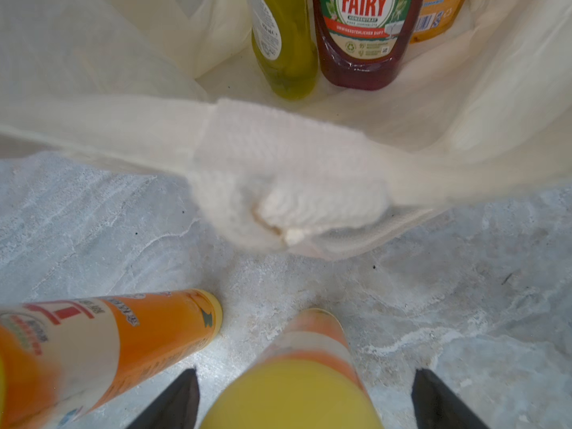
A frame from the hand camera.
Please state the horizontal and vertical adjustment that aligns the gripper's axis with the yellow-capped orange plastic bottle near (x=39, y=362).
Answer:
left: 100 mm, up: 4 mm
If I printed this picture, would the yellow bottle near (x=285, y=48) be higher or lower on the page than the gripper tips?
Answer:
higher
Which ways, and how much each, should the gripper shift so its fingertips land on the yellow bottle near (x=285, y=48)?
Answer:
left: 26 mm, up: 116 mm, forward: 215 mm
